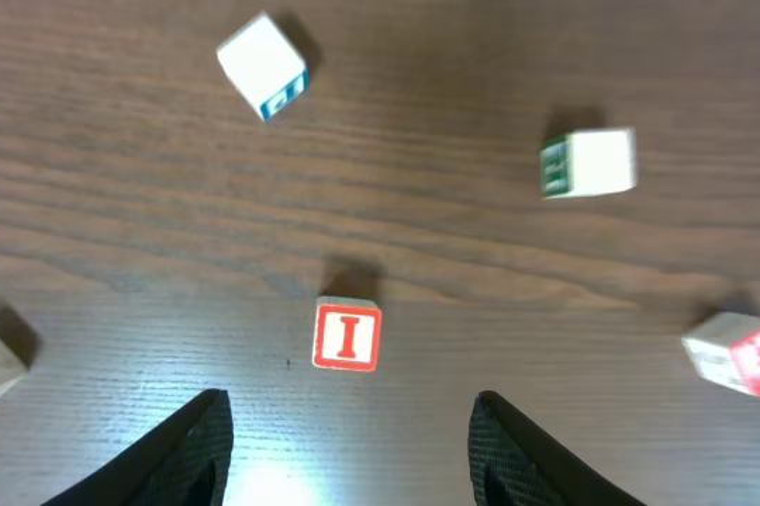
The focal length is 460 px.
In an upside-down mirrored copy of this picture, flipped only top to bottom, which half holds the green-lettered cube seen at column 589, row 167: left or right? Right
If the green-lettered cube seen at column 589, row 167 were moved across to the opposite side of the gripper, which way would it go in the image, left or right? Left
